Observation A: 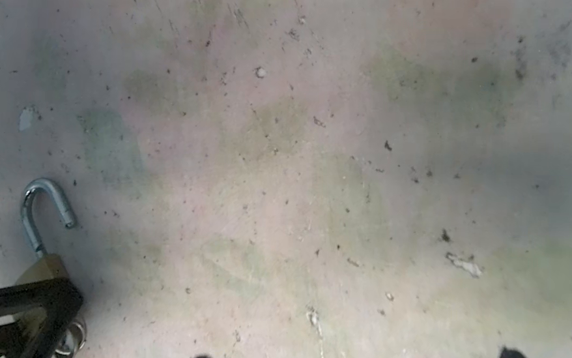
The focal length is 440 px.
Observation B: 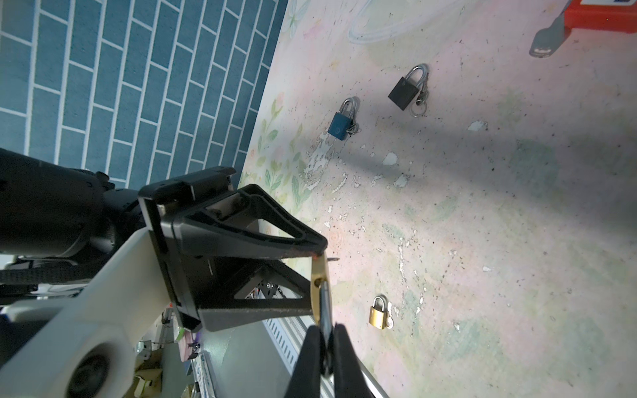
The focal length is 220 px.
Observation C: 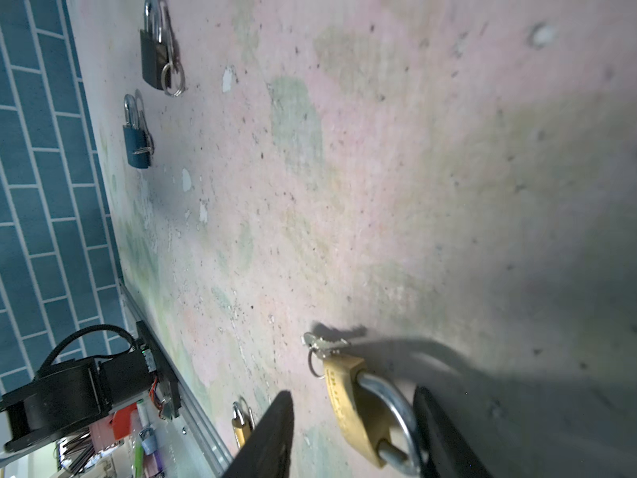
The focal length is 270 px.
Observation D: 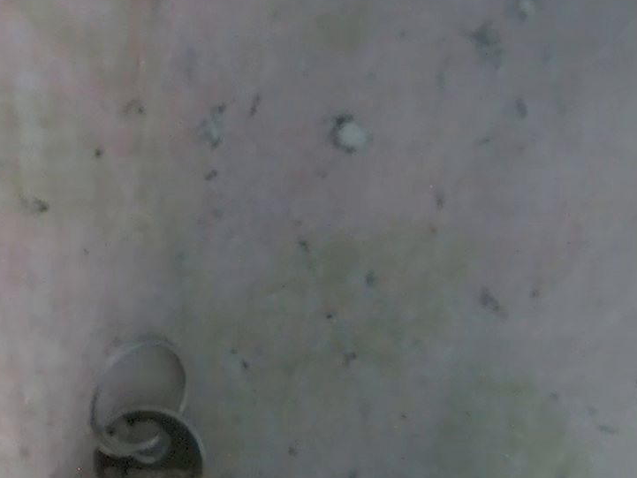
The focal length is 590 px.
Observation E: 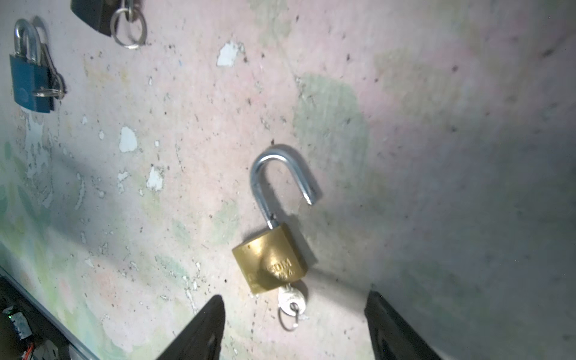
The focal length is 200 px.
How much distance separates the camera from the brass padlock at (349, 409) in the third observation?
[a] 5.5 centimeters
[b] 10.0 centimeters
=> [b]
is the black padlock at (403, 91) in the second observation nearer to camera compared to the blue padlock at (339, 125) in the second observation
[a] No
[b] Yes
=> [b]
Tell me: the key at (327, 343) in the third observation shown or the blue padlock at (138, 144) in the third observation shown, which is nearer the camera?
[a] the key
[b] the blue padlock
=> [a]
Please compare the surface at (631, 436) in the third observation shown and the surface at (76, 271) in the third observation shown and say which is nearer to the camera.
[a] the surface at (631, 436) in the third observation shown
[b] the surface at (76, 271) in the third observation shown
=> [a]
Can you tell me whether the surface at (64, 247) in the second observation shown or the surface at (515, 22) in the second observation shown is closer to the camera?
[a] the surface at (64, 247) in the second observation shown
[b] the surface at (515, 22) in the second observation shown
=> [a]
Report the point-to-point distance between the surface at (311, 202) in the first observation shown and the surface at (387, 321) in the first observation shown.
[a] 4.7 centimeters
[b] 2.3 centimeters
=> [a]
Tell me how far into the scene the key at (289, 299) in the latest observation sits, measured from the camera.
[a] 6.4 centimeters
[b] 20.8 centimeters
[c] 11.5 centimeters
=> [c]
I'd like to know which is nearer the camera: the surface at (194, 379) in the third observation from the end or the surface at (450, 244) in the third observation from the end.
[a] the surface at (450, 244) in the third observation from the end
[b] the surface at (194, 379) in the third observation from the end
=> [a]
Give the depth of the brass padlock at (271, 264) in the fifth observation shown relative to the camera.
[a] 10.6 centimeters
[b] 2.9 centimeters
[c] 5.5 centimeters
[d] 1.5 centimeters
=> [a]
